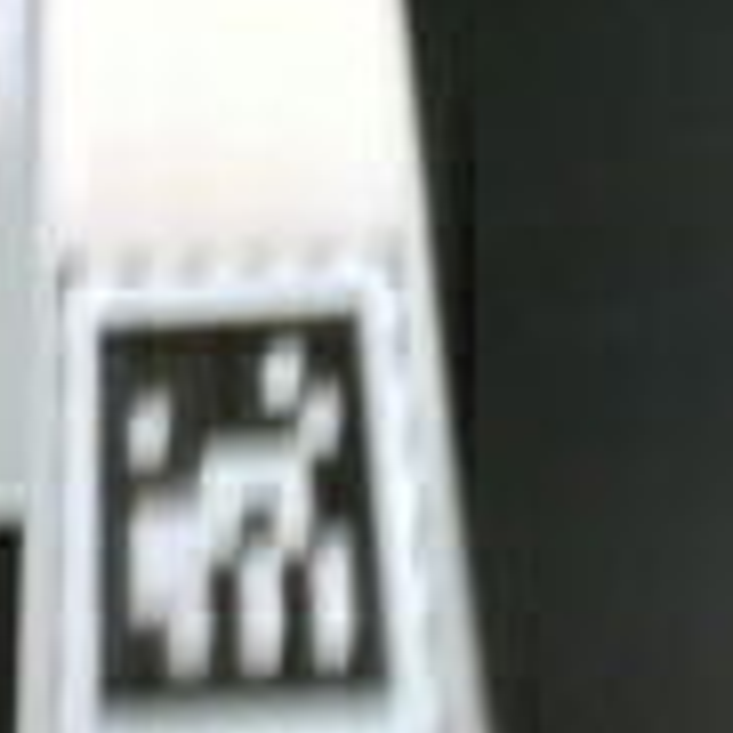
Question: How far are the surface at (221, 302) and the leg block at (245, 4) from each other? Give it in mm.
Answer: roughly 18 millimeters

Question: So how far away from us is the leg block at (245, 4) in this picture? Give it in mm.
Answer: roughly 105 millimeters

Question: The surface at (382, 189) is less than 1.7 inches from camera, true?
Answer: nope

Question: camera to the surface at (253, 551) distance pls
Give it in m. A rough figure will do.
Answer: roughly 0.09 meters

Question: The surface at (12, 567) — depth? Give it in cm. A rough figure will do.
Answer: roughly 12 centimeters

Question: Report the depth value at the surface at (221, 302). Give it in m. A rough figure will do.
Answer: roughly 0.09 meters

